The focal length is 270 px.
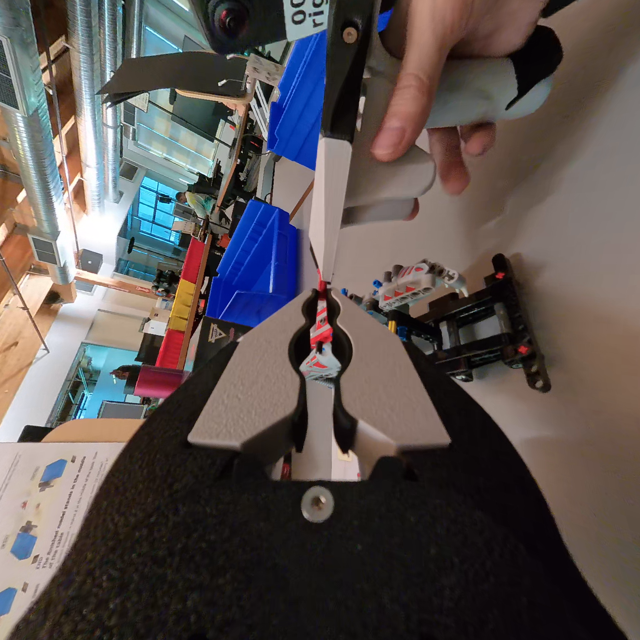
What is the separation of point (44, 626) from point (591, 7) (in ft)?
1.18

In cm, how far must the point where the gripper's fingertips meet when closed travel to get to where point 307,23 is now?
16.5

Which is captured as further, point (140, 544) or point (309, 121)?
point (309, 121)

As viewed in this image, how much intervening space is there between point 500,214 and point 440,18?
126mm

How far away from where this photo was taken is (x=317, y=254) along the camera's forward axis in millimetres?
142

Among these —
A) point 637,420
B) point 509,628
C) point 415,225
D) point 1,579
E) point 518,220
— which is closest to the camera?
point 509,628

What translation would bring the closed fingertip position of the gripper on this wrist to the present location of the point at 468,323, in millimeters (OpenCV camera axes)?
(106, 17, 39)

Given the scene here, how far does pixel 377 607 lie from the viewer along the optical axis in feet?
0.13

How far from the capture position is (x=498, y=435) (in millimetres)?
67

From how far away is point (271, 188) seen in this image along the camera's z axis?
0.85m

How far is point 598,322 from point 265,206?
0.51 metres

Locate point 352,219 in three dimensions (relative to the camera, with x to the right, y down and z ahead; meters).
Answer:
(0.020, -0.061, 0.164)

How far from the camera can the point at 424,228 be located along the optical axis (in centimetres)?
25.4

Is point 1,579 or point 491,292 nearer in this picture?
point 491,292

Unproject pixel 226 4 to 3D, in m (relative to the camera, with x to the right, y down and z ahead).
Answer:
(-0.050, -0.167, 0.142)

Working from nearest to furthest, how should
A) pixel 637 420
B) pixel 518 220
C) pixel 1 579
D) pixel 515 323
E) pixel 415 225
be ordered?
pixel 637 420, pixel 515 323, pixel 518 220, pixel 415 225, pixel 1 579

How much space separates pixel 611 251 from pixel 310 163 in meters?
0.49

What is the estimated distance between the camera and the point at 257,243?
0.59 metres

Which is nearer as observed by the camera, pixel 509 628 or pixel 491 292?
pixel 509 628

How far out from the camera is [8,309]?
4.69m

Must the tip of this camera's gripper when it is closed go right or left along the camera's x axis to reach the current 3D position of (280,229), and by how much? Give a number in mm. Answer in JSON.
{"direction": "left", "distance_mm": 74}

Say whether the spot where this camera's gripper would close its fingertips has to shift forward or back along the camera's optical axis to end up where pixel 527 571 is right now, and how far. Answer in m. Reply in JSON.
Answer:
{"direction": "back", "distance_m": 0.110}

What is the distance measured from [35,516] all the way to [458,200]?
609mm

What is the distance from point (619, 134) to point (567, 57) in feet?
0.27

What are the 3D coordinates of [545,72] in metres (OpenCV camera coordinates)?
(0.116, -0.127, 0.138)

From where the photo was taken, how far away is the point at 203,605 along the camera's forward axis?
3.9 cm

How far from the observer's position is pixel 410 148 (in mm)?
134
